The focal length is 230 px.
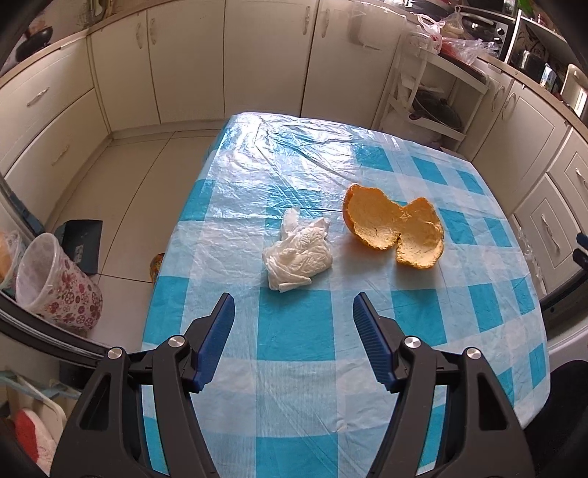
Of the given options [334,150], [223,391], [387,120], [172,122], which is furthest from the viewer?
[172,122]

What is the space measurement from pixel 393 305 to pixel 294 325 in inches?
3.34

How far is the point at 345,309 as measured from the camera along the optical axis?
16.4cm

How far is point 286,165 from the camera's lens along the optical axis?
249 mm

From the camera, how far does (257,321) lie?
15.0 cm

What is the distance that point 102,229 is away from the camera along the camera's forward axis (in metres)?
0.63

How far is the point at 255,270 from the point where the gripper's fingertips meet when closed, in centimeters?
5.2

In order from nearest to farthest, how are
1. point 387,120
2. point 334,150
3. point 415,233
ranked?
point 415,233
point 334,150
point 387,120

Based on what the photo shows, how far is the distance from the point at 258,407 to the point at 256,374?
0.93 inches

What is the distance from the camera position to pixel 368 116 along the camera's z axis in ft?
3.07

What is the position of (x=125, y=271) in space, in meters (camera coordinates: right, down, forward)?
(-0.522, 0.102, 0.565)

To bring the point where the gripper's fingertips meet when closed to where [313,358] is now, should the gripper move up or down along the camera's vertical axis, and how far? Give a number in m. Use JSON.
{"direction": "down", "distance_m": 0.047}

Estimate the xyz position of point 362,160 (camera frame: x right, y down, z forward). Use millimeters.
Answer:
(93, -104, 278)

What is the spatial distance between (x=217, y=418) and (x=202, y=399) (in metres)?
0.02

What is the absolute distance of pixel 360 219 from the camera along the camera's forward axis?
0.20 metres

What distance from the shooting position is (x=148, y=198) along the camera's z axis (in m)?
0.73

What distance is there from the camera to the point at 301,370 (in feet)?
0.44

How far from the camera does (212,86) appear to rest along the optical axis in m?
0.80

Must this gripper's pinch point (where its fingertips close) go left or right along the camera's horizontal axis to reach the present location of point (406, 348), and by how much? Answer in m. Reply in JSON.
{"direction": "right", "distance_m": 0.043}

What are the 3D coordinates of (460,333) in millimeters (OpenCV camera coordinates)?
(159, 89, 156)

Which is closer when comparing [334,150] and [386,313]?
[386,313]

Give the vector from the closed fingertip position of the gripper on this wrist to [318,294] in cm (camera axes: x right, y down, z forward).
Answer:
(2.0, 0.7, 3.8)

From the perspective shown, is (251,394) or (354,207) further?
(354,207)

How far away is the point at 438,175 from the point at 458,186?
0.04 m

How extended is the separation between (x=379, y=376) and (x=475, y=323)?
7.12 inches

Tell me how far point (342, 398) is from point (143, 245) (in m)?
0.73

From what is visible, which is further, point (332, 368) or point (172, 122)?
point (172, 122)
